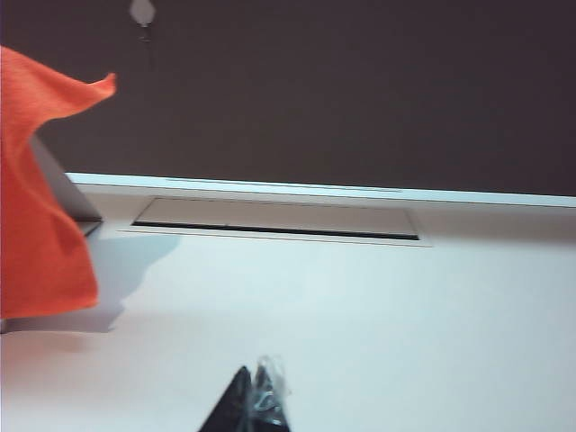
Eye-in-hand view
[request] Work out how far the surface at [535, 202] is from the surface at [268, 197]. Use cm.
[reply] 40.5 cm.
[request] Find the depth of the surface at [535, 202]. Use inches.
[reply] 24.6 in.
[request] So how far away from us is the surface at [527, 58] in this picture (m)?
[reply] 0.534 m.
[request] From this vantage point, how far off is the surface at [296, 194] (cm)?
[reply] 63.6 cm.
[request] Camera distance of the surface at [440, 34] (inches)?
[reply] 20.7 in.
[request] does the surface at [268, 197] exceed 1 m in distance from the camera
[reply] No.
